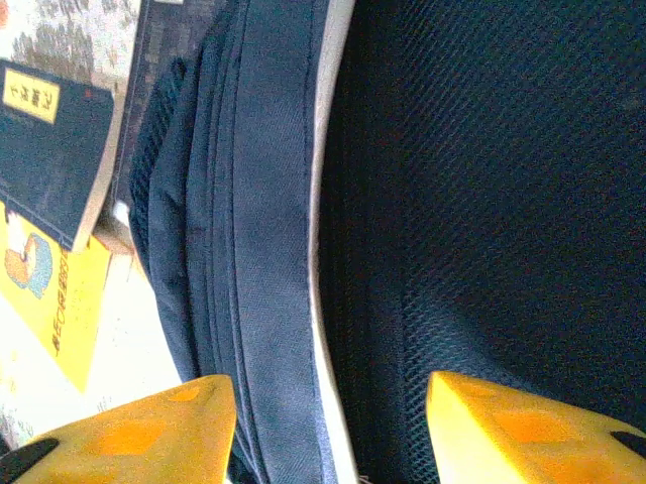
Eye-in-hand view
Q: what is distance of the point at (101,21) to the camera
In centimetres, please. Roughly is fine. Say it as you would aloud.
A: thirty-one centimetres
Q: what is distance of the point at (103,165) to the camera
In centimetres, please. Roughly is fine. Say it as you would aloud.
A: thirty centimetres
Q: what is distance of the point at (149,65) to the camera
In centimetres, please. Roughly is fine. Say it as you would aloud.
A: twenty-seven centimetres
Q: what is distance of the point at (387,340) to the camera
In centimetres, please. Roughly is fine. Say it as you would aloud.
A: eleven centimetres
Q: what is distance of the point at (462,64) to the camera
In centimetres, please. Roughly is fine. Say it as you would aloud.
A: ten centimetres
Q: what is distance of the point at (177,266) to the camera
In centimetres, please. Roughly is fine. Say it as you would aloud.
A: seventeen centimetres
